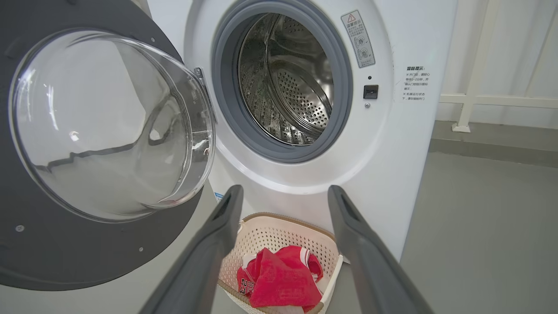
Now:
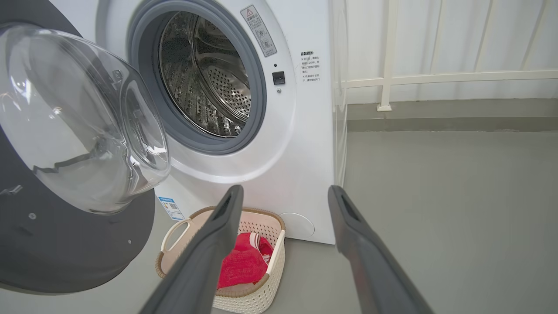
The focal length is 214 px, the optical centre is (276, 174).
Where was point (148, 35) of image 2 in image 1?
[234, 36]
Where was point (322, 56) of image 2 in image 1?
[433, 73]
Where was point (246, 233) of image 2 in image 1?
[297, 247]
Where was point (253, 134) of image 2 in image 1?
[327, 146]
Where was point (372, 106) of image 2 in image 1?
[445, 124]
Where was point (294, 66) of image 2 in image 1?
[394, 81]
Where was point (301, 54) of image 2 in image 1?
[408, 68]
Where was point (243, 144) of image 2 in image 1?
[314, 155]
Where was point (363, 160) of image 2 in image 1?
[430, 186]
